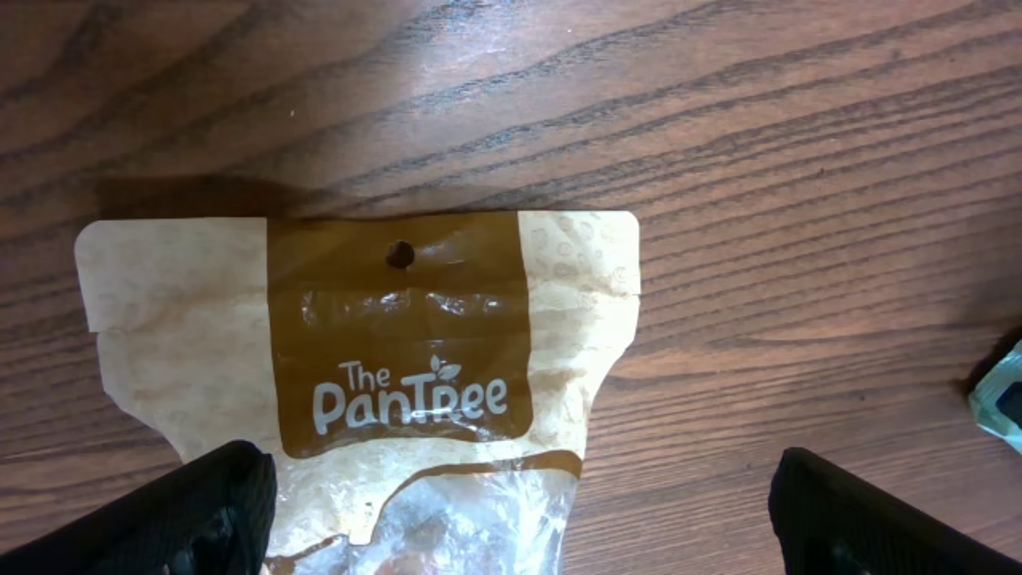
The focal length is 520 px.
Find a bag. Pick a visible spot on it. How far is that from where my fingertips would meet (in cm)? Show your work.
Where the fingertips would meet: at (508, 472), depth ≈ 9.5 cm
Bag: at (401, 360), depth ≈ 13.9 cm
Forward = object depth - fingertip depth = 13.9 - 9.5 = 4.4 cm
Right of the fingertips ≈ -2.9 cm
Down from the fingertips ≈ -1.5 cm
Straight-line distance = √(forward² + right² + down²) = √(4.4² + (-2.9)² + (-1.5)²) = 5.5 cm
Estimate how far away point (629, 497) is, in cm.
22.9
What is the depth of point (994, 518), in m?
0.310
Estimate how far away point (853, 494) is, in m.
0.074
